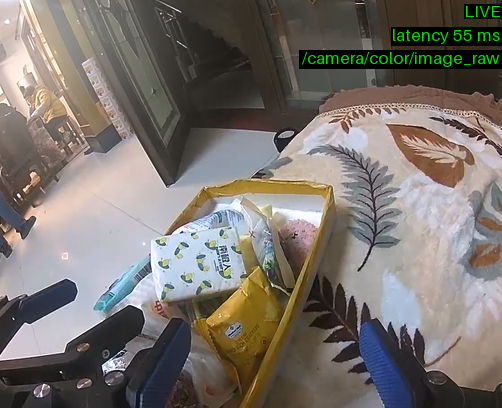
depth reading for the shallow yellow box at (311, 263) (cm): 23
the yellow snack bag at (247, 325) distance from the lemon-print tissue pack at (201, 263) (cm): 6
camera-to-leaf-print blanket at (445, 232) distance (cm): 24
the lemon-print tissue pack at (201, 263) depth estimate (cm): 21
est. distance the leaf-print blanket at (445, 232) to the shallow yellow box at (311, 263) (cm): 15
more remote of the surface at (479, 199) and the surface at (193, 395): surface at (479, 199)
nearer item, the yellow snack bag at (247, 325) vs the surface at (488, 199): yellow snack bag at (247, 325)
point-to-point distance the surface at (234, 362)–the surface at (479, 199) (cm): 31
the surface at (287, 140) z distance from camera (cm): 112
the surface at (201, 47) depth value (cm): 352
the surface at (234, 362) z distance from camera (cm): 17
